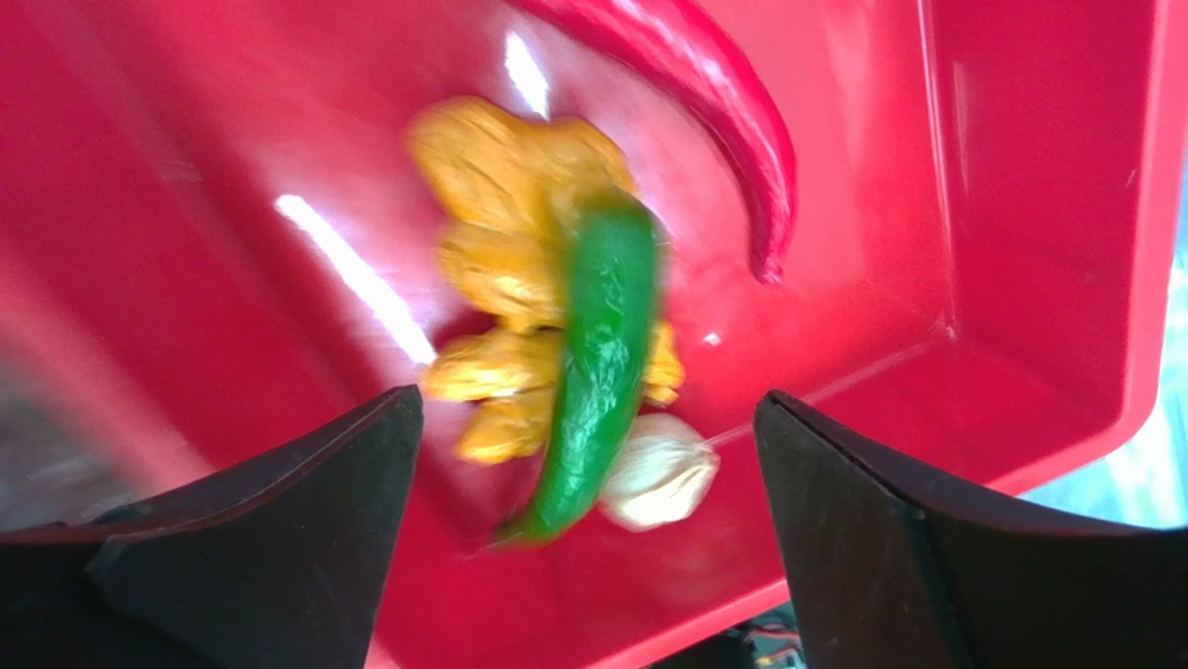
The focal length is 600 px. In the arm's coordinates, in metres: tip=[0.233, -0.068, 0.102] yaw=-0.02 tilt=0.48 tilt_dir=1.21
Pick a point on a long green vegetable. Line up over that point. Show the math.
Long green vegetable: at (612, 257)
Where the gripper would land: (565, 344)
Offset right in the image ≈ 0.014 m
Offset up in the image ≈ 0.025 m
Image right, in the arm's axes = (cos(yaw), sin(yaw)) = (cos(-0.02), sin(-0.02)) = (1.000, -0.020)
Image up, in the arm's axes = (-sin(yaw), cos(yaw)) = (0.020, 1.000)
Move = offset right × image right + offset up × image up = 0.014 × (1.000, -0.020) + 0.025 × (0.020, 1.000) = (0.015, 0.025) m
Target = tip + move = (0.233, -0.068) + (0.015, 0.025) = (0.248, -0.043) m
Length of the move = √(0.015² + 0.025²) = 0.029 m
Lined up to begin with (within 0.02 m)? 0.029 ≥ 0.02, so no
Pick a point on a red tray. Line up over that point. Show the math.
Red tray: at (212, 319)
Where the gripper would land: (565, 344)
Offset right in the image ≈ -0.106 m
Offset up in the image ≈ 0.006 m
Image right, in the arm's axes = (cos(yaw), sin(yaw)) = (cos(-0.02), sin(-0.02)) = (1.000, -0.020)
Image up, in the arm's axes = (-sin(yaw), cos(yaw)) = (0.020, 1.000)
Move = offset right × image right + offset up × image up = -0.106 × (1.000, -0.020) + 0.006 × (0.020, 1.000) = (-0.106, 0.008) m
Target = tip + move = (0.233, -0.068) + (-0.106, 0.008) = (0.127, -0.060) m
Length of the move = √((-0.106)² + 0.008²) = 0.106 m
Lined up to begin with (within 0.02 m)? 0.106 ≥ 0.02, so no
